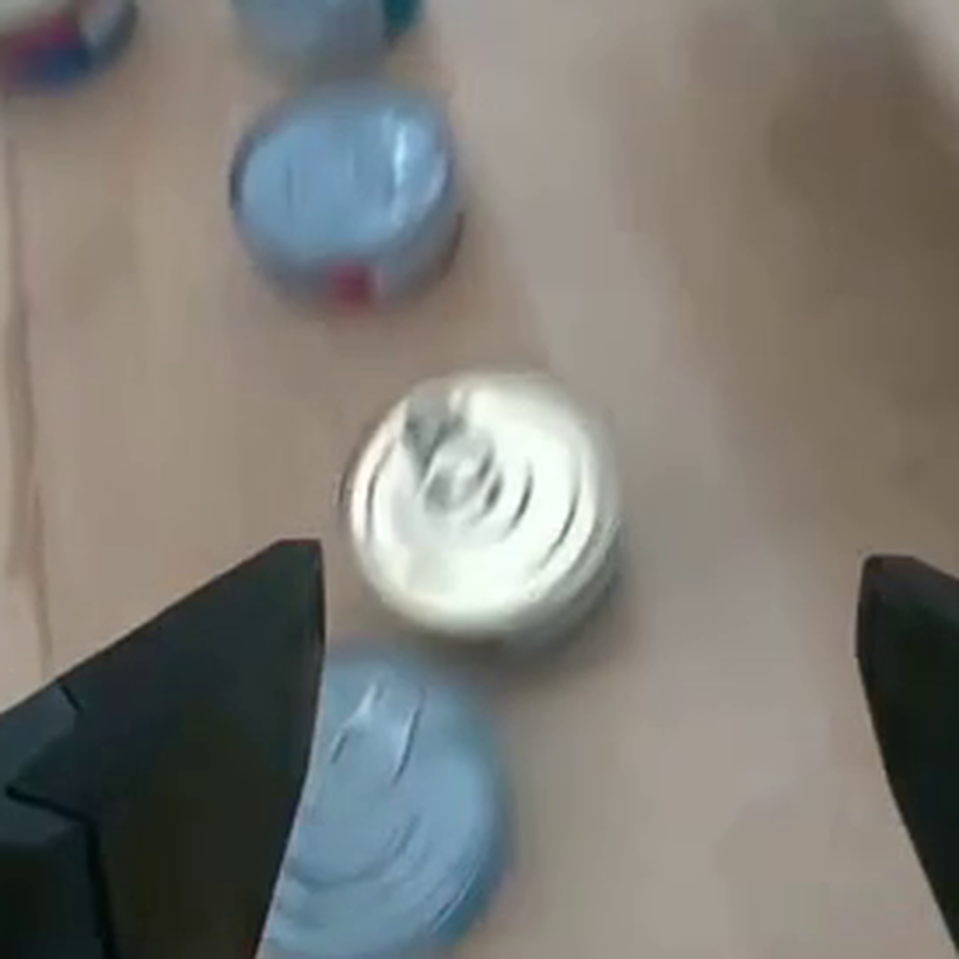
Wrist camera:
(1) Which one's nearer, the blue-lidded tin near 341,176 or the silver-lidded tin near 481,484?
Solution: the silver-lidded tin
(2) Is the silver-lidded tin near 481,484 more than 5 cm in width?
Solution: yes
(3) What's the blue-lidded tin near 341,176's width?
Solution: 8.6 cm
